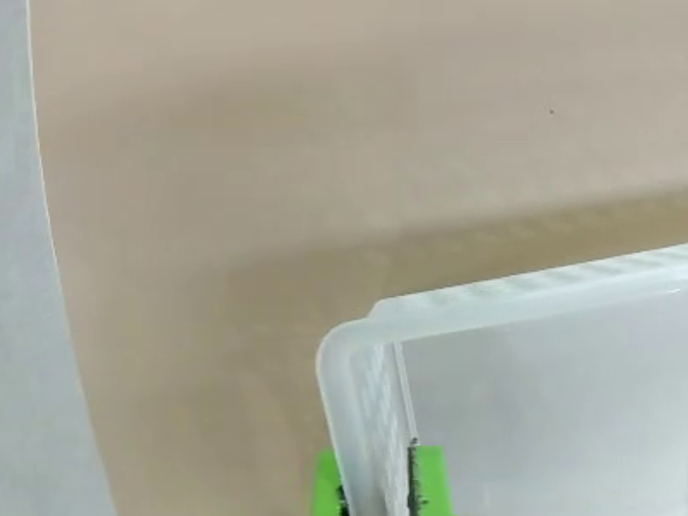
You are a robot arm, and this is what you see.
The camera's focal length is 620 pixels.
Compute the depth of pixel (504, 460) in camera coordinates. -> Approx. 20.0 cm
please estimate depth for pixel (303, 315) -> Approx. 19.8 cm
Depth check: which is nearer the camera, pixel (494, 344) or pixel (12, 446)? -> Pixel (494, 344)
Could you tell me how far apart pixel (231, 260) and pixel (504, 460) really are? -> Approx. 11.3 cm
